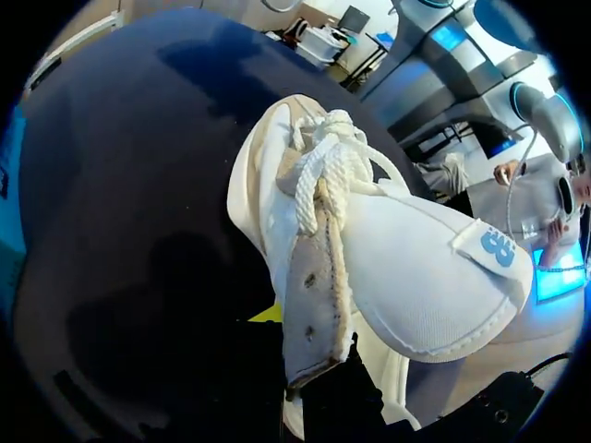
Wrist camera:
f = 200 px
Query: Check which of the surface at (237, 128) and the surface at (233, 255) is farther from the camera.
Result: Looks like the surface at (237, 128).
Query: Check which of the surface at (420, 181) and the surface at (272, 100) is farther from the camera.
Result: Looks like the surface at (420, 181).
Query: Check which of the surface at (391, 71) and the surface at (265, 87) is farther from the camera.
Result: Looks like the surface at (391, 71).
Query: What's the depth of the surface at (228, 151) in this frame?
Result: Around 0.203 m.
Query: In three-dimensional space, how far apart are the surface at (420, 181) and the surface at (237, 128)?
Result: Roughly 0.410 m.
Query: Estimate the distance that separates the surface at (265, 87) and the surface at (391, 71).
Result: ~0.567 m
